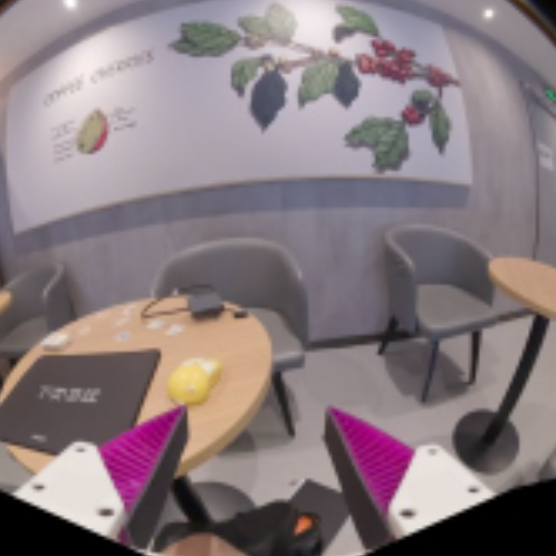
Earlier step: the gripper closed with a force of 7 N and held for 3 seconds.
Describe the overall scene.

This looks like a café seating area with round wooden tables and grey armchairs. A large botanical picture of a leafy branch with red berries covers much of the wall. Two gripper fingers with magenta ridged faces reach in from the bottom of the view.

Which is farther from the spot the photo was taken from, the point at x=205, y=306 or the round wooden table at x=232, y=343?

point at x=205, y=306

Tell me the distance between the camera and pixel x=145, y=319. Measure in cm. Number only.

60.9

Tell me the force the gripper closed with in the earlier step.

7 N

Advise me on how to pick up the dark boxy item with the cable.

Grip its solid body rather than the cable, and lift slowly so the cable doesn't drag other things along.

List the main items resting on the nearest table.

Black laptop or flat pad, yellow mouse, dark cabled device, small pale pieces

